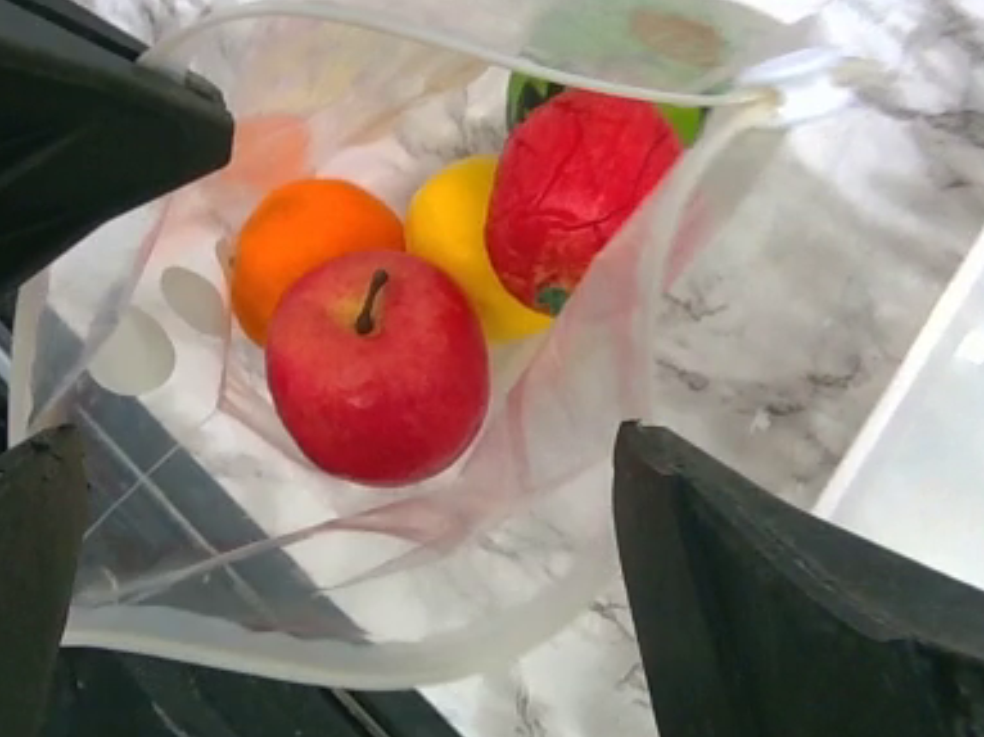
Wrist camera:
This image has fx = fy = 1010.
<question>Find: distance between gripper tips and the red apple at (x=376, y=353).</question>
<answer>About 6.3 in.</answer>
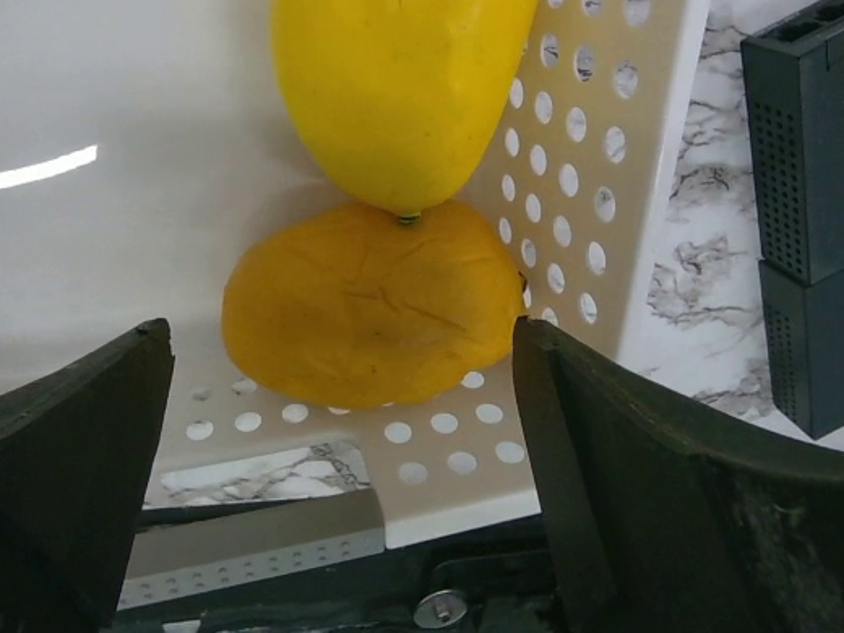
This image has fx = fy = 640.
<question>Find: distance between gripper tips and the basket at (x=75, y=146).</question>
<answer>About 3.9 in.</answer>
